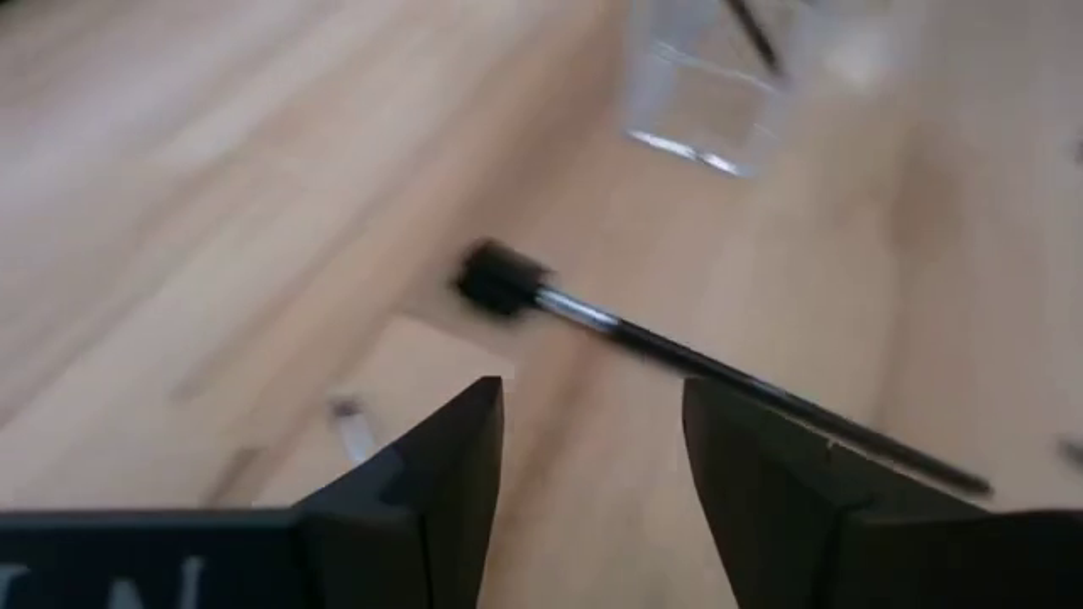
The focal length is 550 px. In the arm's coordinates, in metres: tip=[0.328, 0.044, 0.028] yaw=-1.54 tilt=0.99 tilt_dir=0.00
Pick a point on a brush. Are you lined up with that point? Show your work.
Brush: pixel (679, 352)
Going straight down, the gripper lands at: (579, 471)
Error right in the image ≈ 0.030 m
Error up in the image ≈ 0.034 m
Image right, in the arm's axes = (cos(yaw), sin(yaw)) = (cos(-1.54), sin(-1.54)) = (0.031, -1.000)
Image up, in the arm's axes = (-sin(yaw), cos(yaw)) = (1.000, 0.031)
Move = error right · image right + error up · image up = 0.030 · (0.031, -1.000) + 0.034 · (1.000, 0.031) = (0.035, -0.029) m
Goal = tip + move = (0.328, 0.044) + (0.035, -0.029) = (0.363, 0.015) m
Distance to move = √(0.035² + (-0.029)²) = 0.045 m
Lined up (within 0.02 m)? 0.045 ≥ 0.02, so no
